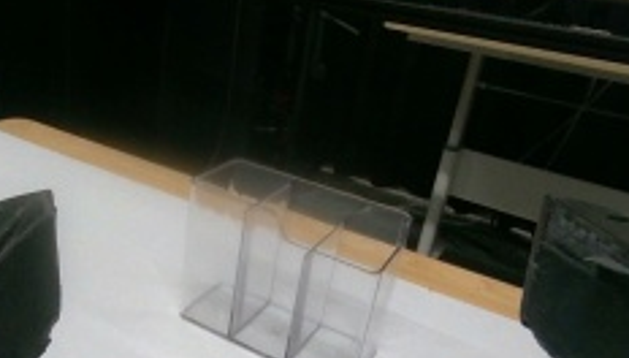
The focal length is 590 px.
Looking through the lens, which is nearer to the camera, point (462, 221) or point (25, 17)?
point (25, 17)

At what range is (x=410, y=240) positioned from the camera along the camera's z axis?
2080 millimetres

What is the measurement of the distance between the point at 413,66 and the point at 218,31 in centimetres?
82.9

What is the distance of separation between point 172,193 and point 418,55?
1676 millimetres

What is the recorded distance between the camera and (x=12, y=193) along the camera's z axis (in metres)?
0.515

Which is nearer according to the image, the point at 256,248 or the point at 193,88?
the point at 256,248

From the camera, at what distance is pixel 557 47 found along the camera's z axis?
3.431 ft

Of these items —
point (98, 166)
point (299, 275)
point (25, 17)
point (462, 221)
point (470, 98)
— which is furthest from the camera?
point (462, 221)

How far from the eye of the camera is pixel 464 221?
2.239 m

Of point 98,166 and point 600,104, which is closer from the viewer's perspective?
point 98,166

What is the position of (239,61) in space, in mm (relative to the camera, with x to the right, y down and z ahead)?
(-216, -334, 1671)

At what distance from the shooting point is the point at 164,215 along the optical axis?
533 mm

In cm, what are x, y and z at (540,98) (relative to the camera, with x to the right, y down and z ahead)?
(65.0, -23.2, 183.5)

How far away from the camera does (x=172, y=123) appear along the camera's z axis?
173.5 centimetres

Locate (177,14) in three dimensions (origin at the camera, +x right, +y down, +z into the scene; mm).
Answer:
(-381, -454, 1607)

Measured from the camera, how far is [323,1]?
1.181m

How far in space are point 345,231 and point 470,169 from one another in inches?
56.56

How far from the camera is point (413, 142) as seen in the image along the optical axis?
2.279 meters

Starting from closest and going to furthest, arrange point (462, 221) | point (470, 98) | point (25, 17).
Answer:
1. point (25, 17)
2. point (470, 98)
3. point (462, 221)

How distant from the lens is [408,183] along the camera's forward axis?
2.341 m

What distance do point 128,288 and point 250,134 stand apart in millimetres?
1400

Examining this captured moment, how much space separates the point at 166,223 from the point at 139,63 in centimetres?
123.0

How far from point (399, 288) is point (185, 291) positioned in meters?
0.181
